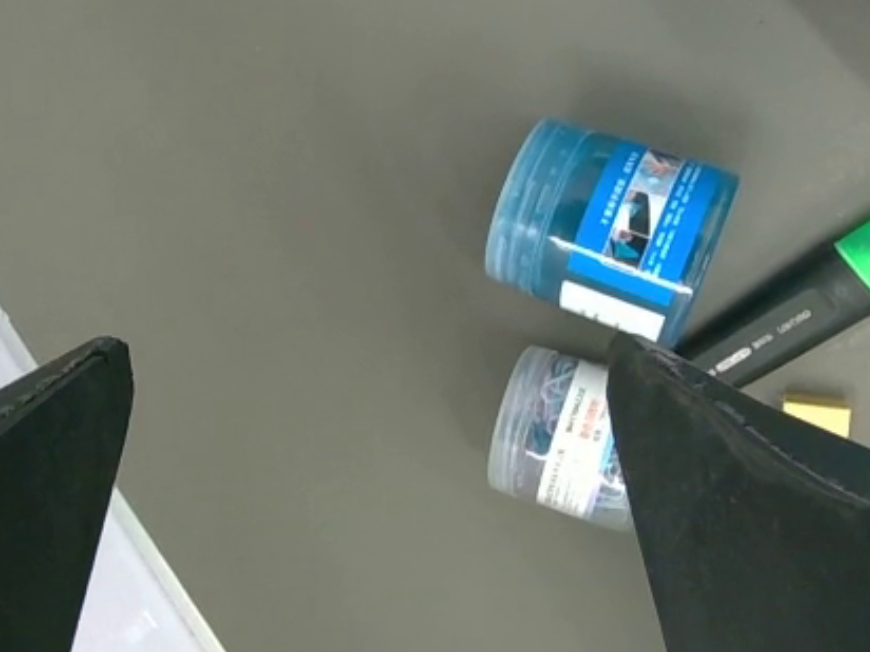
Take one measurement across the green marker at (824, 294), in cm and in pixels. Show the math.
Real size ≈ 3.0 cm
Edge pixels: (802, 255), (844, 329)
Size in the image = sqrt((844 - 802)^2 + (329 - 255)^2) = 85 px
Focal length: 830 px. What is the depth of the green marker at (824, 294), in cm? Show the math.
Distance from the camera = focal length * real size / size in the image = 830 * 3.0 / 85 = 29.3 cm
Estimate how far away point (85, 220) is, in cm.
45.4
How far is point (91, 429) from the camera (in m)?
0.130
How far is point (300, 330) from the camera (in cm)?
40.6
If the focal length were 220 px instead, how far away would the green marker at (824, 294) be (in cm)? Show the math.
Distance from the camera = focal length * real size / size in the image = 220 * 3.0 / 85 = 7.8 cm
